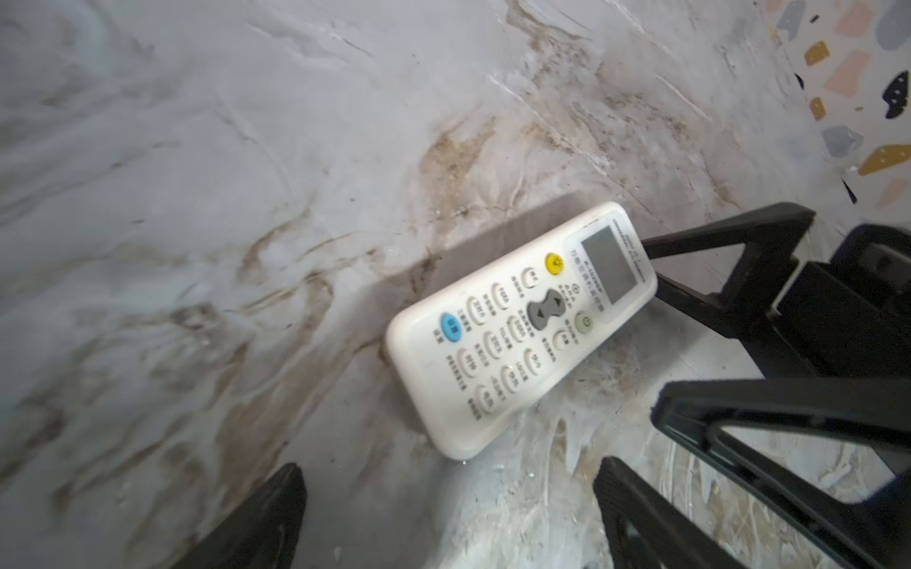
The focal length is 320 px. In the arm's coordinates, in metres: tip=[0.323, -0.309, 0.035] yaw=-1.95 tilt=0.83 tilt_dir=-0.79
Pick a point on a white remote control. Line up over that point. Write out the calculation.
White remote control: pixel (485, 344)
Where the gripper would land: (418, 468)
Offset right in the image ≈ 0.015 m
Offset up in the image ≈ 0.040 m
Image right, in the arm's axes = (cos(yaw), sin(yaw)) = (cos(-1.95), sin(-1.95)) = (-0.370, -0.929)
Image up, in the arm's axes = (-sin(yaw), cos(yaw)) = (0.929, -0.370)
Move = offset right * image right + offset up * image up = 0.015 * (-0.370, -0.929) + 0.040 * (0.929, -0.370) = (0.032, -0.029) m
Target = tip + move = (0.323, -0.309) + (0.032, -0.029) = (0.355, -0.338) m
Distance to move = sqrt(0.032^2 + (-0.029)^2) = 0.043 m
Lined up before the move (within 0.02 m)? 0.043 >= 0.02, so no
